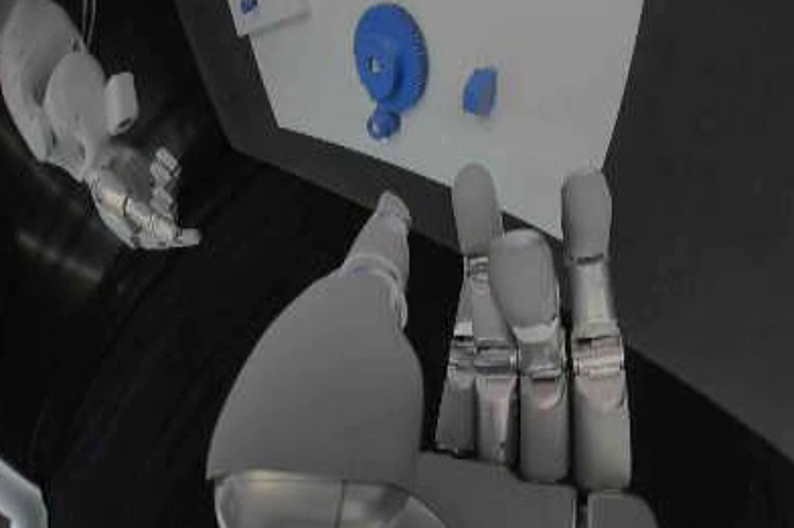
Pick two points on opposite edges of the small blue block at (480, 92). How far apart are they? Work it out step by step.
Physical size ≈ 2.2 cm
Endpoints: (480, 69), (480, 116)
Size in pixels = 116 - 69 = 47 px
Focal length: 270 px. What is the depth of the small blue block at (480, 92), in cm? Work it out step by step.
Depth = focal length · physical size / size in pixels = 270 · 2.2 / 47 = 12.6 cm
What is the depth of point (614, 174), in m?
0.133
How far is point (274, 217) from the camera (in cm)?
104.4
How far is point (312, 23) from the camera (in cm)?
17.7
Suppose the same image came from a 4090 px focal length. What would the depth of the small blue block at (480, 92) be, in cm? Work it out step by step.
Depth = focal length · physical size / size in pixels = 4090 · 2.2 / 47 = 191.4 cm
